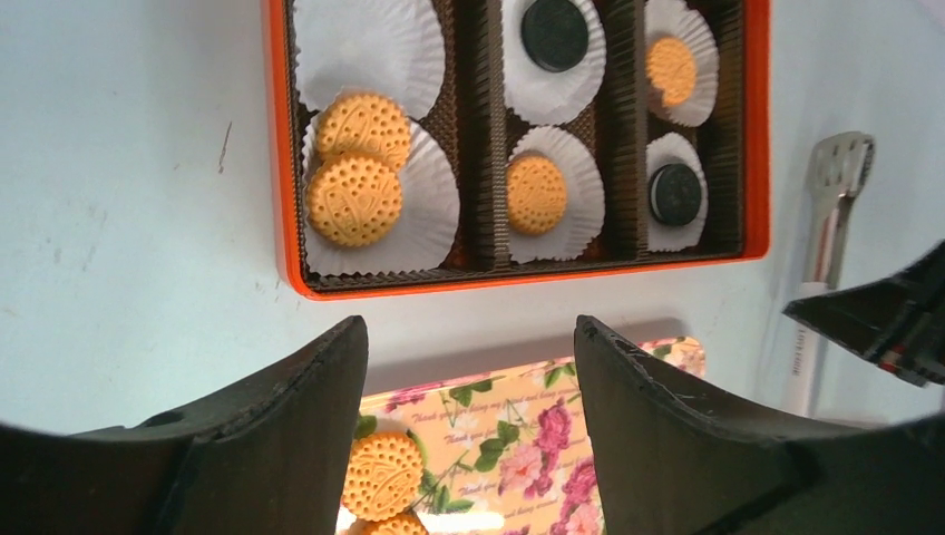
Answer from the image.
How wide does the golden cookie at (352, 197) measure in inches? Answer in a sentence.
Width-wise, the golden cookie at (352, 197) comes in at 1.8 inches.

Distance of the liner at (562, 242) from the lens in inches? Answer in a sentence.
The z-distance from the camera to the liner at (562, 242) is 11.9 inches.

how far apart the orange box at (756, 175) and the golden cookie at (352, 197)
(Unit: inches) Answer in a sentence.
The distance separating the orange box at (756, 175) and the golden cookie at (352, 197) is roughly 11.1 inches.

